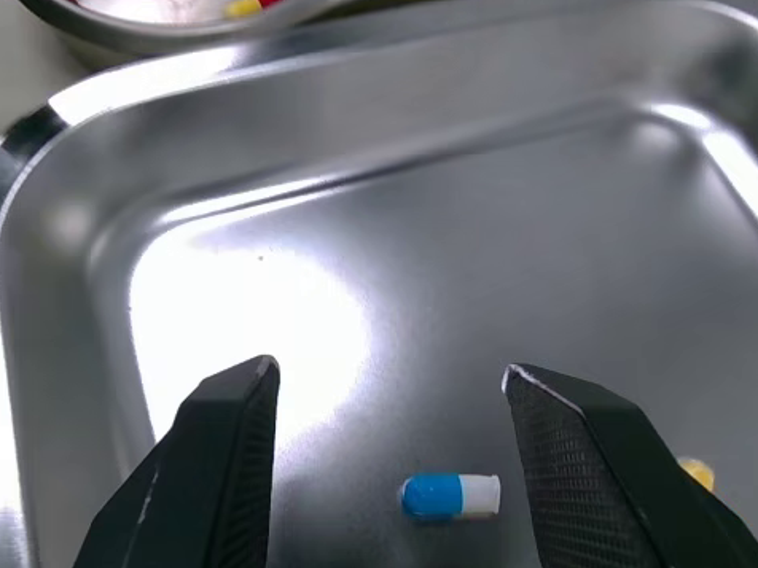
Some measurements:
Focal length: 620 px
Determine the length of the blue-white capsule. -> About 0.8 inches.
